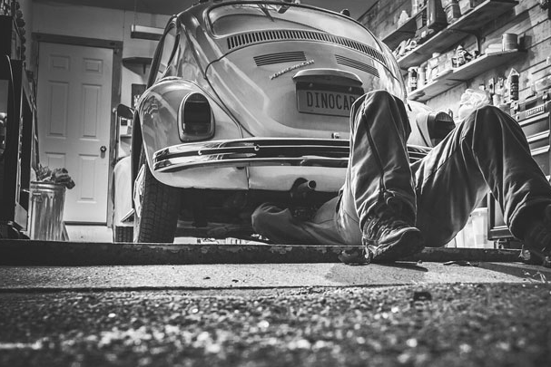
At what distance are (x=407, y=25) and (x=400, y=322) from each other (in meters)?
7.14

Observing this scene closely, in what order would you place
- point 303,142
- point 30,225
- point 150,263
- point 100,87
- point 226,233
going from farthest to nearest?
1. point 100,87
2. point 30,225
3. point 226,233
4. point 303,142
5. point 150,263

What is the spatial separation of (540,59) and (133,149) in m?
4.05

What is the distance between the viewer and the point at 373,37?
300 cm

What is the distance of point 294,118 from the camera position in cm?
250

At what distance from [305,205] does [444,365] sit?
2.21 meters

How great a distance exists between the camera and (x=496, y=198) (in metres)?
1.59

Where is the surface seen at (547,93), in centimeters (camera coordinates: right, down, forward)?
(193, -64, 395)

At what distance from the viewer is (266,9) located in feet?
9.30

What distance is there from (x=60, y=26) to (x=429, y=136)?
7.75 meters

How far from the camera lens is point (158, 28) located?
7.83 metres

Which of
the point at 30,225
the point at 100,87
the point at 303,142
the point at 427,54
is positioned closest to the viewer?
the point at 303,142

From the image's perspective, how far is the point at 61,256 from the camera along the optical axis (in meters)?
1.42

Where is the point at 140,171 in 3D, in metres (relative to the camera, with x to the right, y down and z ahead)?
(-0.64, -0.06, 2.74)

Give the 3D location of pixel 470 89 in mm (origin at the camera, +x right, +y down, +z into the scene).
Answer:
(1973, -955, 5676)

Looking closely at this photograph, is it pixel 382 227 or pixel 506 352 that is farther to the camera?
pixel 382 227

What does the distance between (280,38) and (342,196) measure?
3.25 ft

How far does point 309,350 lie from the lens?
400 millimetres

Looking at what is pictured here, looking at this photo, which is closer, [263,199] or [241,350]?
[241,350]

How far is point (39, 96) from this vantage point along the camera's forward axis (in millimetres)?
8773

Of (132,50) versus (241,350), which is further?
(132,50)

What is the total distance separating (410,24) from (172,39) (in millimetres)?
4869

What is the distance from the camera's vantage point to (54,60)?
8.84 metres
